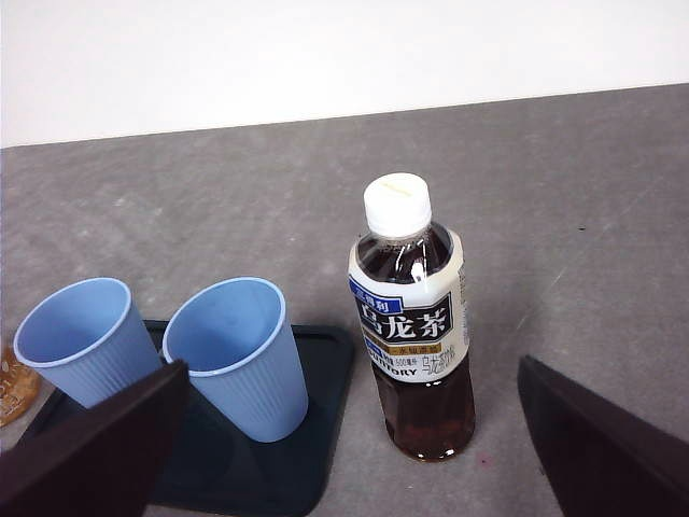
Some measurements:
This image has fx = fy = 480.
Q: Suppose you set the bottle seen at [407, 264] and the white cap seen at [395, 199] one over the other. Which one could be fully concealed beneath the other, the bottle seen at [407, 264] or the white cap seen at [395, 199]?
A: the white cap
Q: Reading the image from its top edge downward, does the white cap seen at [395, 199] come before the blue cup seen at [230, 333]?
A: yes
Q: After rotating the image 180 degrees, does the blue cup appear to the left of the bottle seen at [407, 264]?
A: no
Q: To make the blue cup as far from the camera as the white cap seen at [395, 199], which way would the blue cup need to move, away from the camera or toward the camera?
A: toward the camera
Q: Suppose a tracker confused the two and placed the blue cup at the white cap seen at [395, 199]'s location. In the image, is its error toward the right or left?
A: right
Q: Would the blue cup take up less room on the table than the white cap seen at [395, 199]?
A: no
